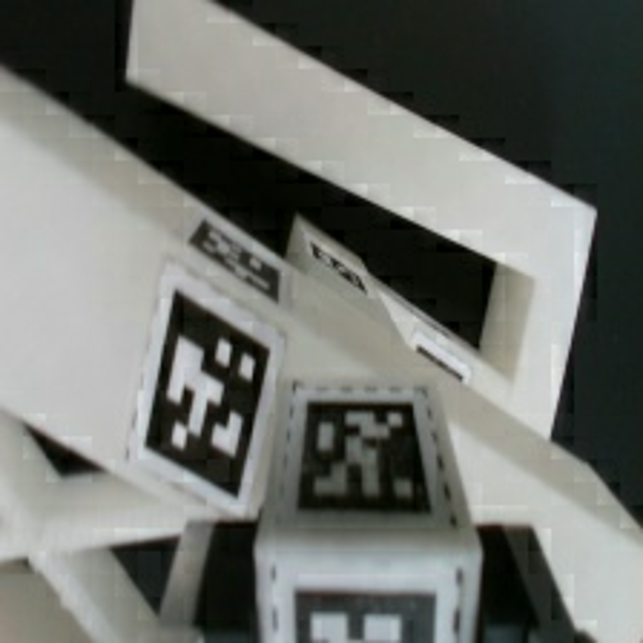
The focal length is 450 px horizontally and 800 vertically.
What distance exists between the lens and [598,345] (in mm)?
211

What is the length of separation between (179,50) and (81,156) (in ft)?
0.18

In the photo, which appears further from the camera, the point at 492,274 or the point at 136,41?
the point at 492,274

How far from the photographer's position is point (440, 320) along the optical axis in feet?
0.66

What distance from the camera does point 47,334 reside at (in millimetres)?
99

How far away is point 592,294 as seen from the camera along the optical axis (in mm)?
207

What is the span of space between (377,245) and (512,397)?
0.06 m

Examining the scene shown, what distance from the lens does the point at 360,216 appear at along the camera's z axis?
189 mm

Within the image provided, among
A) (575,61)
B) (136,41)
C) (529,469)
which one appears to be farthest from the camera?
(575,61)

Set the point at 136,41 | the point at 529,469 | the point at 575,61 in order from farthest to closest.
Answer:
the point at 575,61 → the point at 136,41 → the point at 529,469

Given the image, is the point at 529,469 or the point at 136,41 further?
the point at 136,41

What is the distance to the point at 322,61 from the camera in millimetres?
179

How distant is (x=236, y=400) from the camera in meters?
0.10

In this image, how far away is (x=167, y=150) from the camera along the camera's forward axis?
177mm

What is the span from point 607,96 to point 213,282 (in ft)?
0.59

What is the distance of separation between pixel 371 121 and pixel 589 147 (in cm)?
10.6

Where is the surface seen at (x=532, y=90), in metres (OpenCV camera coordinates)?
(0.086, -0.053, 0.190)

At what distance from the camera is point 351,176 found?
0.16m

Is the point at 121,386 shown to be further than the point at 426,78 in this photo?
No

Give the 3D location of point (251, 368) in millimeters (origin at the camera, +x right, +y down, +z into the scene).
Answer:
(-17, 7, 104)

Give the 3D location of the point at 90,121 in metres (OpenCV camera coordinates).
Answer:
(-0.089, -0.041, 0.172)

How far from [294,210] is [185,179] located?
0.04 metres

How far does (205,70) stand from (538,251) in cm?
12.6
